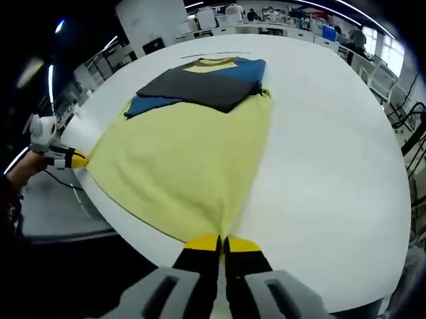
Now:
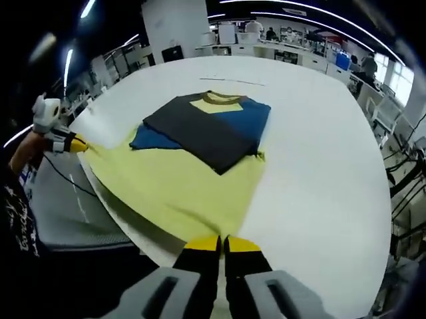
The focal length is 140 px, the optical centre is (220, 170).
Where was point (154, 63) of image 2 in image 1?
[136, 58]
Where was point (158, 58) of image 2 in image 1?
[140, 53]
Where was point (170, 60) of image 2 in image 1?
[152, 51]
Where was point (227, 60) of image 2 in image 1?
[212, 39]
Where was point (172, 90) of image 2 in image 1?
[156, 72]
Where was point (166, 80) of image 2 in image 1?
[151, 66]
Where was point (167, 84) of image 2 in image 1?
[152, 69]
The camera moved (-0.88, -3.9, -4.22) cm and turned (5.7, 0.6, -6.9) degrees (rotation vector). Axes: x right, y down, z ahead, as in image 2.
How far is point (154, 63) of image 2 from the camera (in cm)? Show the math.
Match in image 1: (136, 58)
Lens distortion: too large to triangulate
Depth ≈ 237.6 cm
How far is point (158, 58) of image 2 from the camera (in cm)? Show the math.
Match in image 1: (140, 53)
Lens distortion: too large to triangulate
Depth ≈ 213.5 cm
